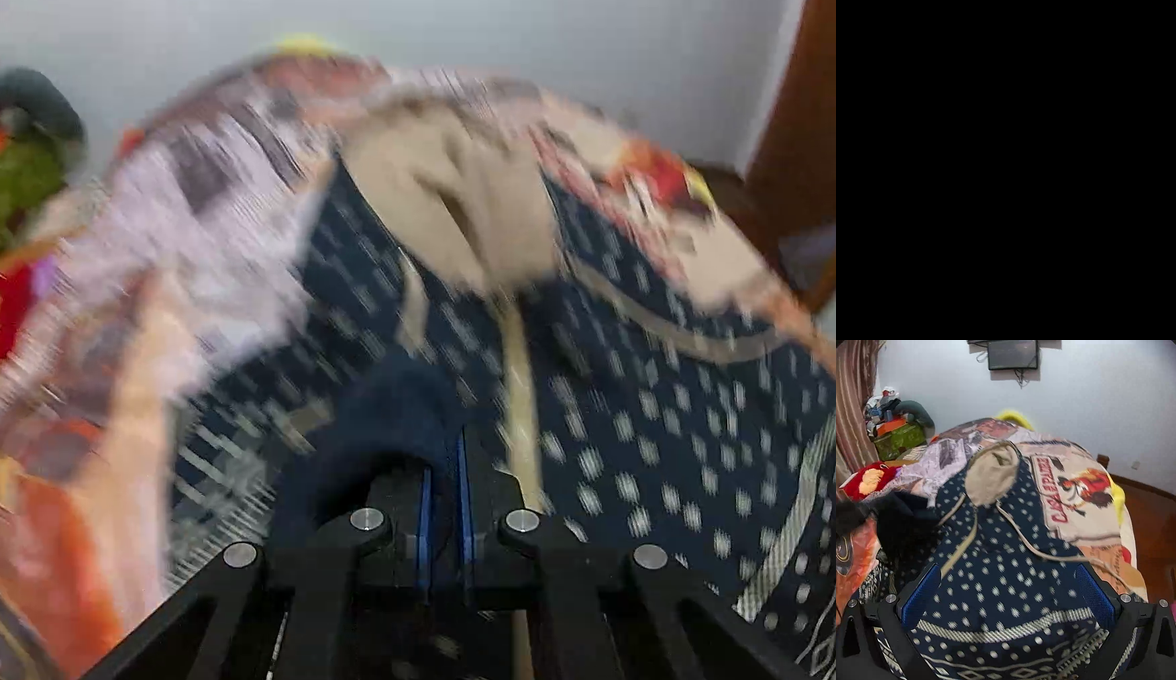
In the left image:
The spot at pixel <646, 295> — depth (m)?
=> 0.250 meters
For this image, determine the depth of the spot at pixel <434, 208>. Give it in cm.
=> 29.1 centimeters
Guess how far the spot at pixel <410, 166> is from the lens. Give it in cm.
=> 32.1 centimeters
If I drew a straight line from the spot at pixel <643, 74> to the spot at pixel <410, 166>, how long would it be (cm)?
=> 157.3 centimeters
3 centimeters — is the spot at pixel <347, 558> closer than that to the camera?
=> no
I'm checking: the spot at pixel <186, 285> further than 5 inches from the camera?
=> yes
